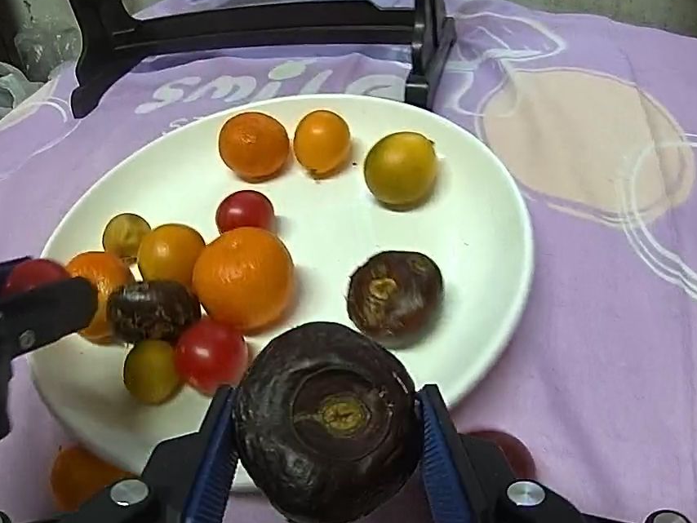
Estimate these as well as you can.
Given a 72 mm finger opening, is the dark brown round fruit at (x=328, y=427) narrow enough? Yes
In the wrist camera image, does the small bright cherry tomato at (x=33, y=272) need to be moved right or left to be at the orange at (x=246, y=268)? right
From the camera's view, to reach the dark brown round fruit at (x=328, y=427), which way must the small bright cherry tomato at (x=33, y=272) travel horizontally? right
